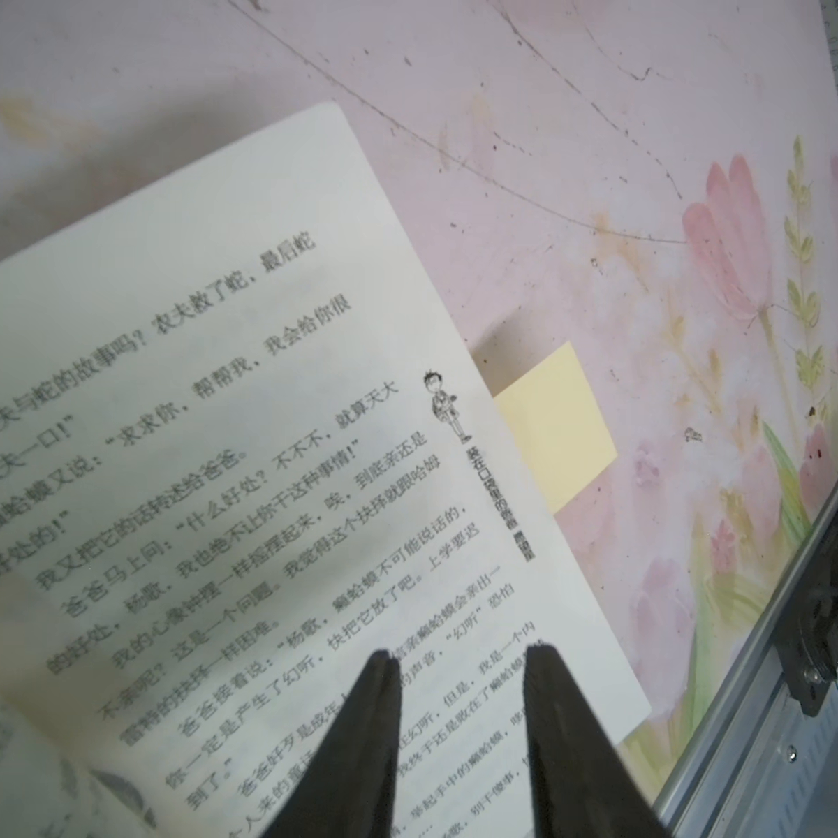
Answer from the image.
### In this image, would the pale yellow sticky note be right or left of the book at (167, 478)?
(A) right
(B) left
A

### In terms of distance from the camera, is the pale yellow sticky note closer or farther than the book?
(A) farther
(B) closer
A

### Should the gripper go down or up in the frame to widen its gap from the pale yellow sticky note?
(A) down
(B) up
A

